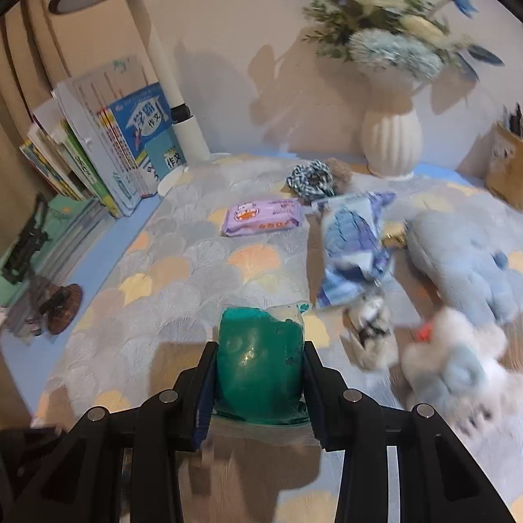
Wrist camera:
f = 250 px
Is `depth(the blue plush near (463, 257)) - depth(the white plush near (458, 362))` negative or positive?
positive
Suppose someone at the camera is told the blue plush near (463, 257) is leftward of the purple wipes pack near (264, 215). Were they told the truth?
no
If a robot sorting these two by position mixed up its rule and ordered them right-to-left instead of left-to-right, which comes first, the purple wipes pack near (264, 215) or the white plush near (458, 362)?
the white plush
If the blue plush near (463, 257) is dragged toward the green soft pack near (260, 358), which side of the blue plush near (463, 257) trails, right or left?
right
If the robot pushed the white plush near (458, 362) sideways toward the green soft pack near (260, 358), would it push to the right or left, as seen by the camera?
left
